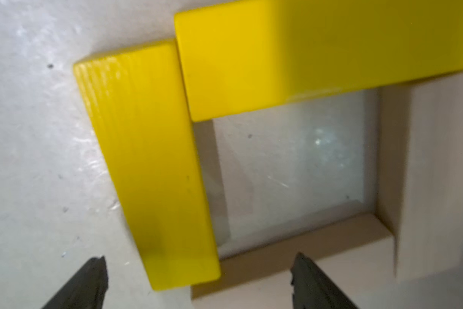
Pointing the fingers straight at the yellow block at pixel (131, 83) calls for a shift of 2.1 cm to the left and 6.6 cm up.
Moving straight along its axis, the tool tip reaches the level of the yellow block at pixel (131, 83) after 1.1 cm.
